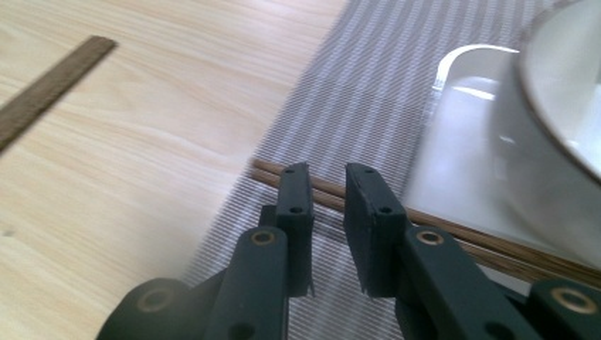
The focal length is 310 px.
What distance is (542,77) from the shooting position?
0.414 ft

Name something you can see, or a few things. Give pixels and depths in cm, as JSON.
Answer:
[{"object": "chopsticks", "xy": [489, 245], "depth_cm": 13.7}, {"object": "small white dish", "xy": [459, 128], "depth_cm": 17.2}]

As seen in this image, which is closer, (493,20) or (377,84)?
(377,84)

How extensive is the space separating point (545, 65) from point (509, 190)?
5.3 cm

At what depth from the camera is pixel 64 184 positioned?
0.164m

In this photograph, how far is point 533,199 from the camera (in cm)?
10.5

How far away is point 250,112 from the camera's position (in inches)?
7.23

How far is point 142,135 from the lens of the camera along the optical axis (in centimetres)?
17.8

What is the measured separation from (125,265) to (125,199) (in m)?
0.035

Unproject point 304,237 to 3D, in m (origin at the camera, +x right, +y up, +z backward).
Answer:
(0.001, -0.016, -0.073)

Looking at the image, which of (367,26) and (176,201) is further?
(367,26)

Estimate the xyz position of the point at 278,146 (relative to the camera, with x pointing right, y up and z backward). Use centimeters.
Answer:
(-1.2, 1.3, -17.1)

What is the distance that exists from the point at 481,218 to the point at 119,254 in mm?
172

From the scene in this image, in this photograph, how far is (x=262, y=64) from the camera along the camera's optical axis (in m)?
0.204

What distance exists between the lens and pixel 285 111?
0.600 ft

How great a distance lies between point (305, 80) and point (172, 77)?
0.287 ft

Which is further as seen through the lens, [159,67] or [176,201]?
[159,67]

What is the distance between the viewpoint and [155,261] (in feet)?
0.468
